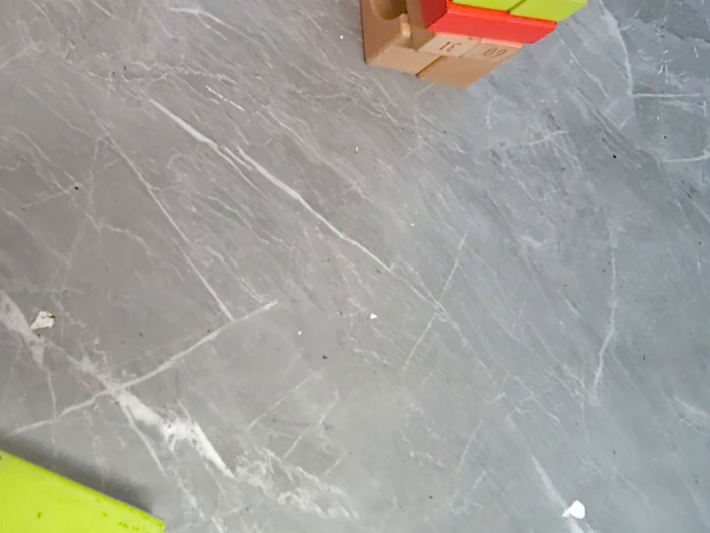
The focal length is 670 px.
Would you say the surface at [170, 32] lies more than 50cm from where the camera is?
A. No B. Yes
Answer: A
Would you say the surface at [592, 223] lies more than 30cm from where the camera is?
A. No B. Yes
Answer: B
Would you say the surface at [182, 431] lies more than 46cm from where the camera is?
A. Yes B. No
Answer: B
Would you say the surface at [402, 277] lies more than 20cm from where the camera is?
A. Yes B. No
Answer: A
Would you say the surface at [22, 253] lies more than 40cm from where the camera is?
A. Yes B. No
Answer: B
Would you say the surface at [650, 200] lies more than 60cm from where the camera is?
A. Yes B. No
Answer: B
